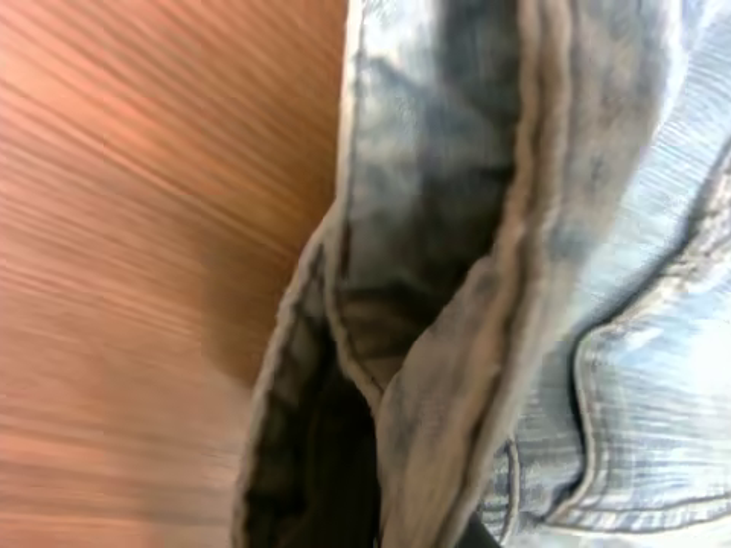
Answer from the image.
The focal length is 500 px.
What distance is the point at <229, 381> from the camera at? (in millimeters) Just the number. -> 129
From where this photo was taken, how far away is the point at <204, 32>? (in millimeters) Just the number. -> 95
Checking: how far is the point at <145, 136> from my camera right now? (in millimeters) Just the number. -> 98
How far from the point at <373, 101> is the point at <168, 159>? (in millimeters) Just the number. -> 45
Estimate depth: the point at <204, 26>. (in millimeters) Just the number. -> 94
